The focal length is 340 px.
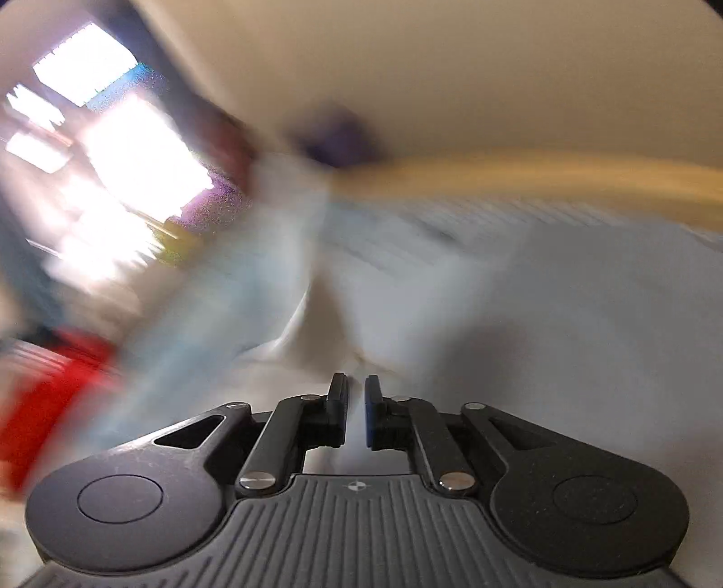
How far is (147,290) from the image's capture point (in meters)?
1.113

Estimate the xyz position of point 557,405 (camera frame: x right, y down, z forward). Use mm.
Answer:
(148, 76, 212)

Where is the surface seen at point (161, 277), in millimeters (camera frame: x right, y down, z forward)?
(-751, -98, 1134)

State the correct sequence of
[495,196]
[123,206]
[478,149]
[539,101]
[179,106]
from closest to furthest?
[495,196] < [539,101] < [478,149] < [179,106] < [123,206]

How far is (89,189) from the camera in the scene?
151.7cm

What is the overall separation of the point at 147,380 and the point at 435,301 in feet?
2.239

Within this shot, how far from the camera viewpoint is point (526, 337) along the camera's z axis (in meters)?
0.273

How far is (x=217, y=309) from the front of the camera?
0.750 metres

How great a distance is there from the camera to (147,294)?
1114mm

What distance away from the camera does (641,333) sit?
19.8 centimetres

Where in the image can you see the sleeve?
[326,326]

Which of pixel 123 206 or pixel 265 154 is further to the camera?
pixel 123 206

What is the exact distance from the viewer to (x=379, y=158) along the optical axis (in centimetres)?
114.9

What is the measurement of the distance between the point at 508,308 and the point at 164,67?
2.037 meters

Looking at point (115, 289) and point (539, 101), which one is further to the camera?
point (115, 289)

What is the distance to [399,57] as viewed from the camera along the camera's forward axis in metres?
0.773

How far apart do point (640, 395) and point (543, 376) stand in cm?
8.4

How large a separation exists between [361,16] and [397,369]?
3.223 ft
